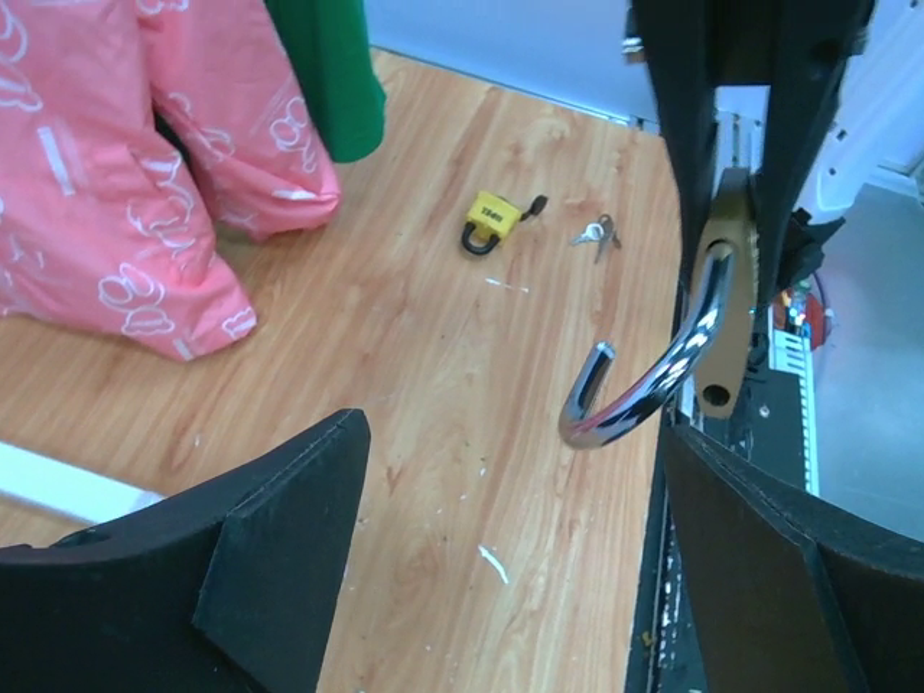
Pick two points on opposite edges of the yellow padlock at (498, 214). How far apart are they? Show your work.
Real span ≈ 4.9 cm
Edges: (481, 193), (511, 230)
Span in pixels = √((511 − 481)² + (230 − 193)²) = 48 px
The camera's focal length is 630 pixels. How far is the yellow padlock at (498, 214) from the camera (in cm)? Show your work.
Distance = focal length × real span / span in pixels = 630 × 4.9 / 48 = 64.3 cm
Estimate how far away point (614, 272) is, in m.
0.633
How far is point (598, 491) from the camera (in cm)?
50.6
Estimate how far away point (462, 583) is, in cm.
45.0
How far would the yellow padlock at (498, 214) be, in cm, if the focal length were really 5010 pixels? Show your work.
Distance = focal length × real span / span in pixels = 5010 × 4.9 / 48 = 511.4 cm
